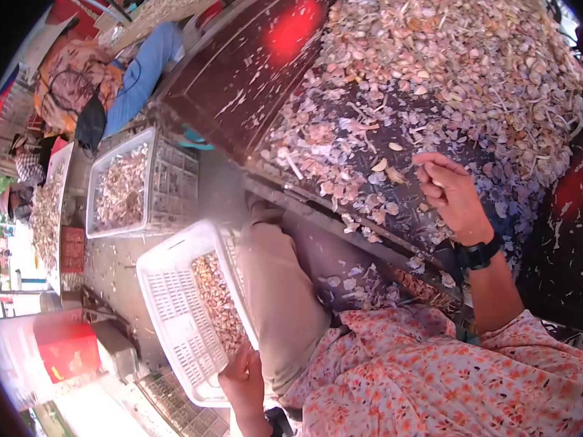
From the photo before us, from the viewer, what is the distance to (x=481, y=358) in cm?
14.2

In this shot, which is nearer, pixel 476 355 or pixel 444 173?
pixel 476 355

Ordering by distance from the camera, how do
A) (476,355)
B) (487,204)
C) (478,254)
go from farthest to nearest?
(487,204) > (478,254) > (476,355)

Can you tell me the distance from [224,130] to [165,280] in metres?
0.63

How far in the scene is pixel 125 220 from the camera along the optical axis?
0.69 meters

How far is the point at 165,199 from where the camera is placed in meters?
0.72

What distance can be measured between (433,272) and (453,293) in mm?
68

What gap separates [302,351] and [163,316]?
1.761 feet

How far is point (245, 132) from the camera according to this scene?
0.37 m

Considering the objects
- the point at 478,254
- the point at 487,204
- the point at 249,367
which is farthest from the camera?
the point at 487,204

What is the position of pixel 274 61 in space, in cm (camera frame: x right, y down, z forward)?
(-3.4, -27.2, 31.6)

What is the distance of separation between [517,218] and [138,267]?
1.05 meters

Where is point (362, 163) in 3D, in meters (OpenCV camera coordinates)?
(0.125, -0.099, 0.379)

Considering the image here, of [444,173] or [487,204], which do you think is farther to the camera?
[487,204]

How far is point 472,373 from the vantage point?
13.2 cm

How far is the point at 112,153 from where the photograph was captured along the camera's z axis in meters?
0.78

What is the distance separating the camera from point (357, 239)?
0.37m

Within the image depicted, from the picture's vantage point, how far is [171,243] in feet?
2.00

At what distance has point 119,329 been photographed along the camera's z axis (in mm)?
993

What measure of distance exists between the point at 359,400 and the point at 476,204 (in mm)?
290

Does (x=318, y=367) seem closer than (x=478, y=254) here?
No

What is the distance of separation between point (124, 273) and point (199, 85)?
1.29 m

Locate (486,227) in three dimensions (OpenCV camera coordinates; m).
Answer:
(0.255, 0.007, 0.212)
